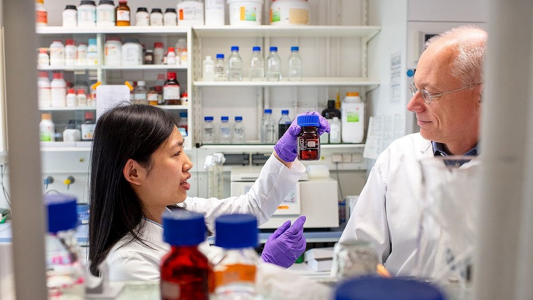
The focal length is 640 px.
### What would the white plastic bottle at (352, 118) measure tip to tip? Round it.
~0.2 m

### The length of the brown glass bottle at (308, 138) is what? Round it.
~0.1 m

### What does the white plastic bottle at (352, 118) measure across? Round it.
~0.1 m

### With the gripper opened to 0.03 m, will the brown glass bottle at (308, 138) fit between the fingers? Answer yes or no.
no

